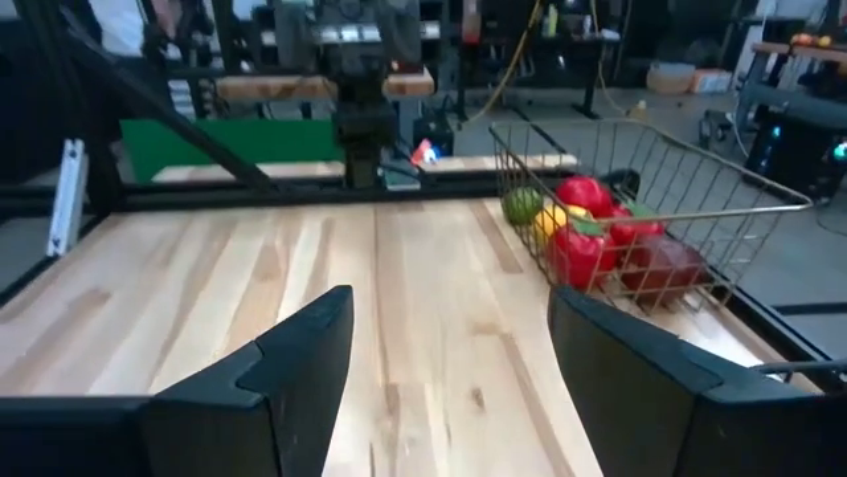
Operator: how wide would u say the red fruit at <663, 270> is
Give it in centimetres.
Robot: 6.5 cm
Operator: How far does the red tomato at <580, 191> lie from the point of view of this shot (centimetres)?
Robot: 53.7 cm
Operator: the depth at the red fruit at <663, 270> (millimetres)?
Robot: 402 mm
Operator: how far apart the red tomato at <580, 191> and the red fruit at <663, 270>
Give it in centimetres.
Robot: 16.4 cm
